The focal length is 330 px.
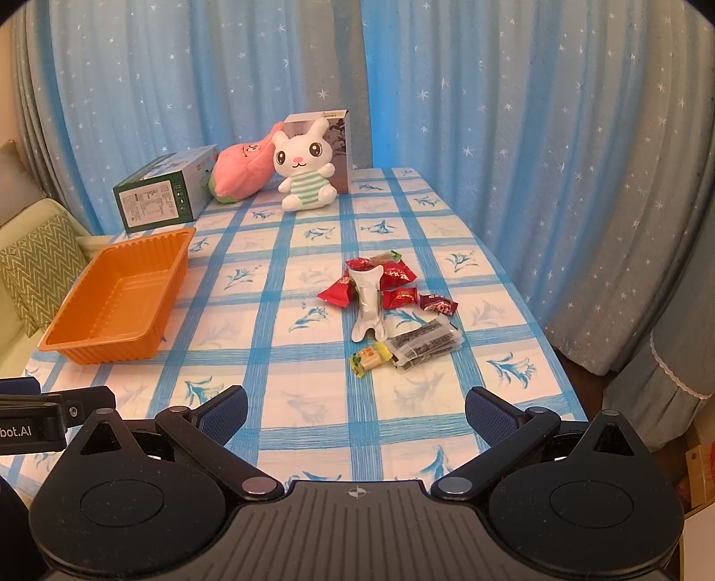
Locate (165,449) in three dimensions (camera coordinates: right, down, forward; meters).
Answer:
(-0.053, 0.039, 0.075)

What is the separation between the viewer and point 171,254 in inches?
20.63

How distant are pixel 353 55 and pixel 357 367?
2.544 ft

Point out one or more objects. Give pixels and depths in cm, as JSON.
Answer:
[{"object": "small upright carton", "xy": [337, 133], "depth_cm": 64.0}]

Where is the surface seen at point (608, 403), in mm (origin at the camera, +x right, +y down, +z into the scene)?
(1034, 385, 1048)

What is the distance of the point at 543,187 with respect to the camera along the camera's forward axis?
2.759ft

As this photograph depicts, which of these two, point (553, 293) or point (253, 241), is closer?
point (253, 241)

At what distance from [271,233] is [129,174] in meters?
0.953

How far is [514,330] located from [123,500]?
1.407 ft

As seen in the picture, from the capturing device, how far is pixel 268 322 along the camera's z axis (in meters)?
0.431

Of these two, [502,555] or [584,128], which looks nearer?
[502,555]

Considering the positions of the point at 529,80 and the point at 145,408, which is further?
the point at 529,80

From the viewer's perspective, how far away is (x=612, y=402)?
3.351 feet

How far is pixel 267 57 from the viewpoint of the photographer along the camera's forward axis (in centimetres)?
73.3

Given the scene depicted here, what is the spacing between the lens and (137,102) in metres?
0.816

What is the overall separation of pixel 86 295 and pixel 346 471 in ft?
1.631

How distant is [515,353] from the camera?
0.366 meters

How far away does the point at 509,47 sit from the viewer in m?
0.569
